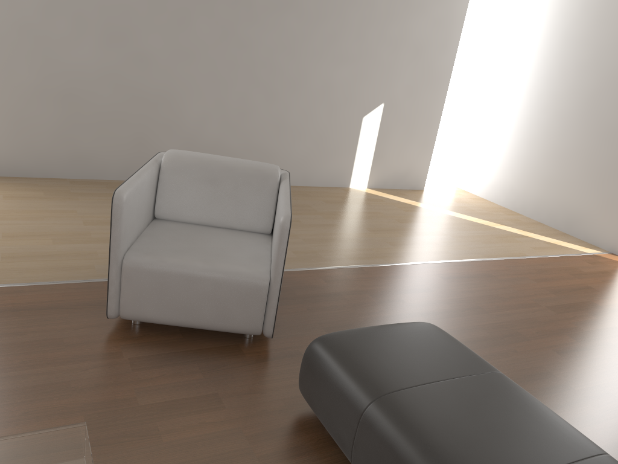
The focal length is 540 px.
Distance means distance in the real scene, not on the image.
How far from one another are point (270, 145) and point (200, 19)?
4.29 ft

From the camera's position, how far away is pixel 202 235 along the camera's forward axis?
2707 mm

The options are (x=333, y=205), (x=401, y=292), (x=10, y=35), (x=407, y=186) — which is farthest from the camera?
(x=407, y=186)

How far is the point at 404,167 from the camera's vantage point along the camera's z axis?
6.09m

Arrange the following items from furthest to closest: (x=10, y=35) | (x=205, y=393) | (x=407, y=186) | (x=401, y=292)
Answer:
(x=407, y=186)
(x=10, y=35)
(x=401, y=292)
(x=205, y=393)

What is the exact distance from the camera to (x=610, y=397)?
2.60 metres

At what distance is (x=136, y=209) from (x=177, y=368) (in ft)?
2.44

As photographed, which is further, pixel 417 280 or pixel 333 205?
pixel 333 205

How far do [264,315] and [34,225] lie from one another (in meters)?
1.88

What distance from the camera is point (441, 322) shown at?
3.07 m

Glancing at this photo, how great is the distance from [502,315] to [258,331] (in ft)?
5.47

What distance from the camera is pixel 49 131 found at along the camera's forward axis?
169 inches

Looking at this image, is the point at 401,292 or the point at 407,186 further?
the point at 407,186

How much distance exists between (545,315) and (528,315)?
0.12 metres

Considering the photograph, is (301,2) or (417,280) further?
(301,2)

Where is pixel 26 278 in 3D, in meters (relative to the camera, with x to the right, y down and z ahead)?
(-1.46, 0.24, 2.76)

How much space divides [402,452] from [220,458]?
639 mm

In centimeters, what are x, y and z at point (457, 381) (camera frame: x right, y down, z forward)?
(51, 52, 185)

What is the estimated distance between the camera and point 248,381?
224 cm

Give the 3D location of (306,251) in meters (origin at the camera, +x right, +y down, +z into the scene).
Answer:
(-0.02, 0.14, 3.79)

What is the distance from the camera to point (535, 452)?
156cm

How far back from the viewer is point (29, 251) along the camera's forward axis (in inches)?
121

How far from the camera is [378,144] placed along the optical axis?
19.1 feet
